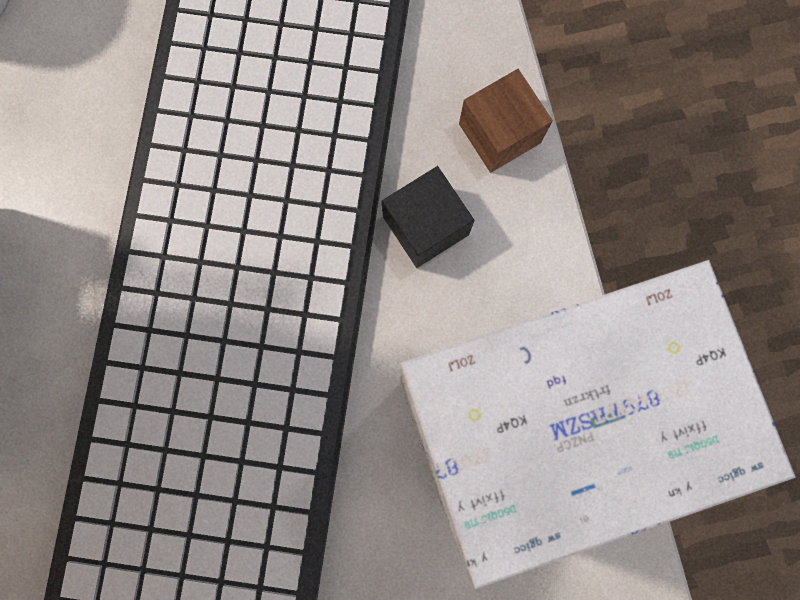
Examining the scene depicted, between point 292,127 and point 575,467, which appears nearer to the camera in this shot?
point 575,467

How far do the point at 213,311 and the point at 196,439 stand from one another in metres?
0.064

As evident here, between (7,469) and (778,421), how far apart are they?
105.6 cm

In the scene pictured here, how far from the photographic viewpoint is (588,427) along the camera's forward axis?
20.5 cm

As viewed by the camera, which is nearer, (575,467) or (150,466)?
(575,467)

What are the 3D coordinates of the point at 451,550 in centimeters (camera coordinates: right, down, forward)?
(2.6, 12.6, 37.3)

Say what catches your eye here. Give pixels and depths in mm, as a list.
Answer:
- keyboard (233, 305): 377 mm
- box (592, 423): 205 mm

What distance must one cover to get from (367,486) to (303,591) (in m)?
0.058

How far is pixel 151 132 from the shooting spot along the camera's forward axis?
390mm

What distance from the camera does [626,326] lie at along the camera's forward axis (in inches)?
8.21

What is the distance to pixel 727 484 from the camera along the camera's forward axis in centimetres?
20.2

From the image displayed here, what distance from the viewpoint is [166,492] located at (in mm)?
364

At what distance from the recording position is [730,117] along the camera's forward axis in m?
1.170

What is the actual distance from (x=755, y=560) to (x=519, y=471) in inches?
41.31

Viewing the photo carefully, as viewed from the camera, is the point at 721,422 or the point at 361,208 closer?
the point at 721,422

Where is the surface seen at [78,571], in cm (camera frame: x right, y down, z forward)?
(-15.4, 13.0, 35.5)

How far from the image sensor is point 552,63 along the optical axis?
1.184 m

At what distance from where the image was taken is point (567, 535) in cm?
20.0
